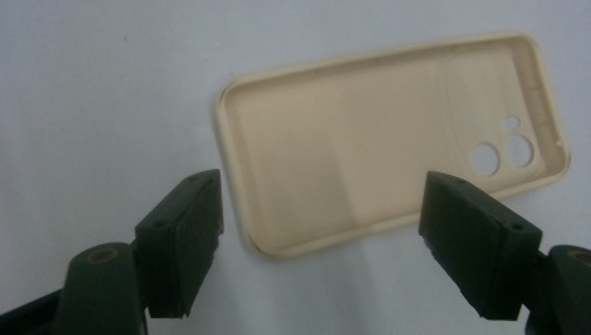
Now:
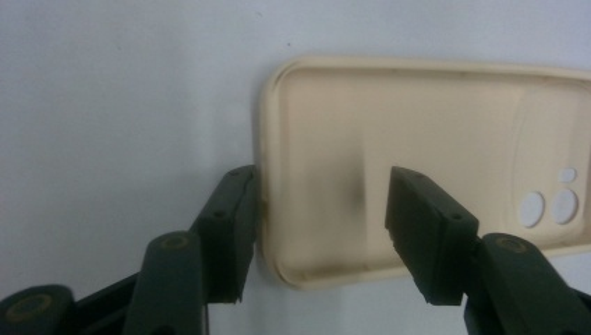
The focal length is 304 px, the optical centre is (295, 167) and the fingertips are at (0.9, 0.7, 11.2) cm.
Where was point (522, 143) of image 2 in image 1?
[452, 104]
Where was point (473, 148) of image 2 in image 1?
[408, 119]
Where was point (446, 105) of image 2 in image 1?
[371, 89]
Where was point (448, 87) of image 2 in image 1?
[367, 74]
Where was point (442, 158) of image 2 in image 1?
[383, 132]
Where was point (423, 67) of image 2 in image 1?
[340, 64]
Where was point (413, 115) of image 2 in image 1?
[345, 103]
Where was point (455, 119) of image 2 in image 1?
[383, 98]
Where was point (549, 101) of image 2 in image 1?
[464, 66]
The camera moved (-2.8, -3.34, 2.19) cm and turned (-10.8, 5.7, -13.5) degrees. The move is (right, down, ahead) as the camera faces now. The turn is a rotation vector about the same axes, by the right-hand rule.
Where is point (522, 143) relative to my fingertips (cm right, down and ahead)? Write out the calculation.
In image 1: (452, 104)
Lens distortion: small
Without the rotation = (452, 104) rotated by (10.8, -5.7, 13.5) degrees = (439, 82)
Shift in x = 439 − 522 = -83 px
Pixels from centre = 439 − 295 = 144 px
Depth = (focal length × move right − pixels from centre × move ahead) ÷ shift = (304 × (-2.8) − 144 × 2.19) ÷ (-83) = (-851.2 − 315.36) ÷ (-83) = -1166.56 ÷ (-83) = 14.1 cm
Right of the camera = (x − centre x) × depth ÷ focal length = (522 − 295) × 14.1 ÷ 304 = 10.5 cm
Down from the camera = (y − centre y) × depth ÷ focal length = (143 − 167) × 14.1 ÷ 304 = -1.1 cm
From the fingertips = (right, down, depth) − fingertips = (10.5, -1.1, 14.1) − (0.9, 0.7, 11.2) = (9.6, -1.8, 2.9) cm
Between the fingers? no
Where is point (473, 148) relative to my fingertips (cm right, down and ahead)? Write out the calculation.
In image 1: (408, 119)
Lens distortion: small
Without the rotation = (408, 119) rotated by (10.8, -5.7, 13.5) degrees = (393, 86)
Shift in x = 393 − 473 = -80 px
Pixels from centre = 393 − 295 = 98 px
Depth = (focal length × move right − pixels from centre × move ahead) ÷ shift = (304 × (-2.8) − 98 × 2.19) ÷ (-80) = (-851.2 − 214.62) ÷ (-80) = -1065.82 ÷ (-80) = 13.3 cm
Right of the camera = (x − centre x) × depth ÷ focal length = (473 − 295) × 13.3 ÷ 304 = 7.8 cm
Down from the camera = (y − centre y) × depth ÷ focal length = (148 − 167) × 13.3 ÷ 304 = -0.8 cm
From the fingertips = (right, down, depth) − fingertips = (7.8, -0.8, 13.3) − (0.9, 0.7, 11.2) = (6.9, -1.5, 2.1) cm
Between the fingers? no
